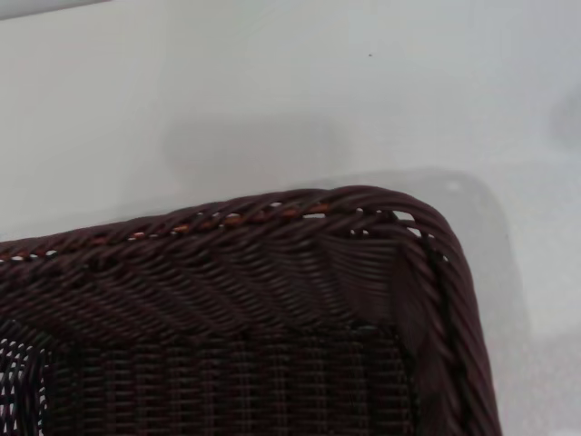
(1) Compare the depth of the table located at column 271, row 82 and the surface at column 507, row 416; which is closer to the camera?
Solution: The surface at column 507, row 416 is the nearer one.
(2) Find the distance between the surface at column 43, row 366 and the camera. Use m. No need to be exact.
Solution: That's 0.33 m.
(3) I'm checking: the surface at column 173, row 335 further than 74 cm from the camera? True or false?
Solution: False
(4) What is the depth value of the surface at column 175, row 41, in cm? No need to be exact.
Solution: The surface at column 175, row 41 sits about 39 cm away.
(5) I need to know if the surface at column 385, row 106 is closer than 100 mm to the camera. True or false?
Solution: False
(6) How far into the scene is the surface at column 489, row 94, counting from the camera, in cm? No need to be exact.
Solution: About 31 cm from the camera.
